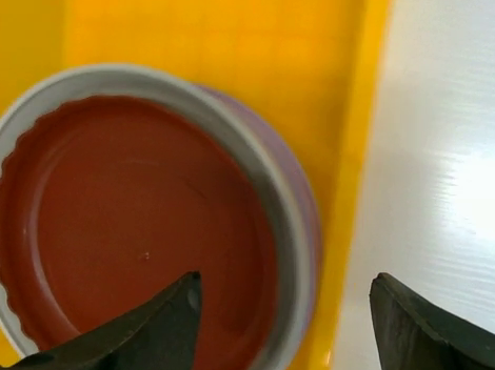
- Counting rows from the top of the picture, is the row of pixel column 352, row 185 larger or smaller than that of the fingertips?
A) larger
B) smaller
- B
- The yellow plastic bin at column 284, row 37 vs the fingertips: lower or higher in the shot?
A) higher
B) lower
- A
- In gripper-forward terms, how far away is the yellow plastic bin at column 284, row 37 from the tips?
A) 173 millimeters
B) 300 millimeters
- A
